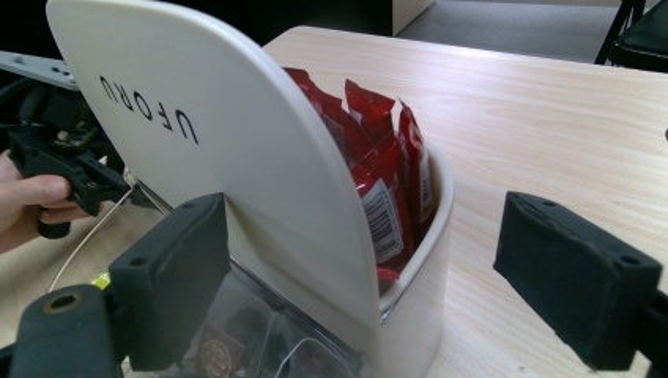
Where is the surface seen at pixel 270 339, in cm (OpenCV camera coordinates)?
(-2.3, 5.6, 12.7)

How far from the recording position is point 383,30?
140.7cm

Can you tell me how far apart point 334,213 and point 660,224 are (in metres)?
0.267

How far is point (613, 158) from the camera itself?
27.0 cm

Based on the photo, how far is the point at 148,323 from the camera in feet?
0.203

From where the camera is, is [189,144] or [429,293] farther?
[429,293]

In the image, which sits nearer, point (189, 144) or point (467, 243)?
point (189, 144)

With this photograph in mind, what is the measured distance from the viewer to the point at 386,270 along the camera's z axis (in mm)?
99

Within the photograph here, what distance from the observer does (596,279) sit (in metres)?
0.063

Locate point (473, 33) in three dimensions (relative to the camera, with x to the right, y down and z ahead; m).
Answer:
(0.681, -0.753, 1.656)

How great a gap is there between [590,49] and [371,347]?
1740 mm

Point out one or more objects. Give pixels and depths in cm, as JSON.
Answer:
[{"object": "organizer", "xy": [238, 158], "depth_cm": 7.8}]

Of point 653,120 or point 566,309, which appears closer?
point 566,309

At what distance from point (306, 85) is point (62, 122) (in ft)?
0.777

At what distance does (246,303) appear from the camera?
13.5 cm

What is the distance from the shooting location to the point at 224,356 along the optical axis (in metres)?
0.126

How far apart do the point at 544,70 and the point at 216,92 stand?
0.395 m

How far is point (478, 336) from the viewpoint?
20.7 centimetres
